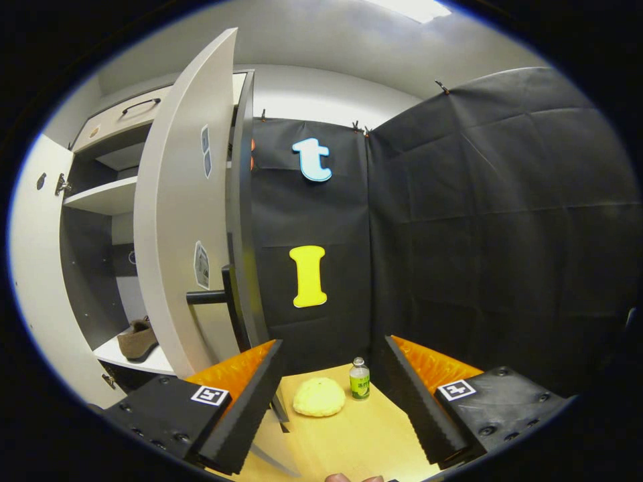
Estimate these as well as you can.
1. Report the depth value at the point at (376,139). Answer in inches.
Roughly 45 inches from the viewpoint.
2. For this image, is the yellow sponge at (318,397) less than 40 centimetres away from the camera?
nope
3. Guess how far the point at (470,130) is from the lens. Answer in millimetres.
Roughly 560 millimetres.
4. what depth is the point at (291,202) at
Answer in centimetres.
The camera is 105 centimetres from the point at (291,202).
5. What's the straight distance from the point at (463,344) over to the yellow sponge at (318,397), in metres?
They're about 0.59 metres apart.
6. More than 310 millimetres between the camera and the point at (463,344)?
yep
